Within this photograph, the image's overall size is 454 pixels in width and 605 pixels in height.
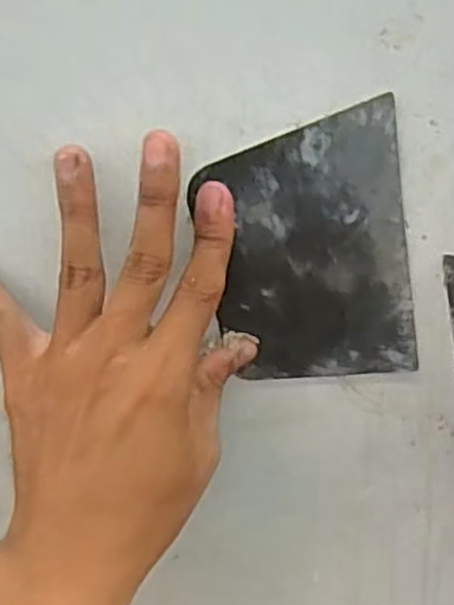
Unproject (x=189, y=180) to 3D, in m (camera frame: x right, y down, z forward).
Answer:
(-0.016, -0.054, 0.333)

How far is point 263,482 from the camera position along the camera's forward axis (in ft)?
1.357

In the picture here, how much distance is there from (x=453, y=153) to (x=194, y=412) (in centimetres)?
17.2

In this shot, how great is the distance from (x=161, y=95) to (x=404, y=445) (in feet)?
0.762

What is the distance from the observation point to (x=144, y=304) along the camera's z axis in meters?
0.318

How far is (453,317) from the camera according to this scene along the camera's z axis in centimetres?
37.0

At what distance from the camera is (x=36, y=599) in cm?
29.1

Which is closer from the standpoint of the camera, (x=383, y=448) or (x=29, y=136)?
(x=29, y=136)

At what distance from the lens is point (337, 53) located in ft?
1.015

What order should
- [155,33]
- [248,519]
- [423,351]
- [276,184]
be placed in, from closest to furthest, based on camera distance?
[155,33] < [276,184] < [423,351] < [248,519]

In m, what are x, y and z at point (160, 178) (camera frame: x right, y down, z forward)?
(-0.027, -0.051, 0.311)

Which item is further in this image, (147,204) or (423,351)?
(423,351)

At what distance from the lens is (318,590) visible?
45.5 centimetres

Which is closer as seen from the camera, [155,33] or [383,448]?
[155,33]

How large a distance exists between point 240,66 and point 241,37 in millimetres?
11

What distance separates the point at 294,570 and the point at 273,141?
0.896 feet

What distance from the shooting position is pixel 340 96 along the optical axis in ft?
1.046

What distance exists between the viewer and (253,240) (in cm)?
34.7

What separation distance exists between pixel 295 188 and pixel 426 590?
0.300m

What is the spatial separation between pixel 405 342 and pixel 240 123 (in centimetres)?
14.2

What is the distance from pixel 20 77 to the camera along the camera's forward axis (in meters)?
0.312

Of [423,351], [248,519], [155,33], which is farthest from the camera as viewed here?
[248,519]

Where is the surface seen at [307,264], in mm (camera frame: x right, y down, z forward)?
(40, -18, 353)
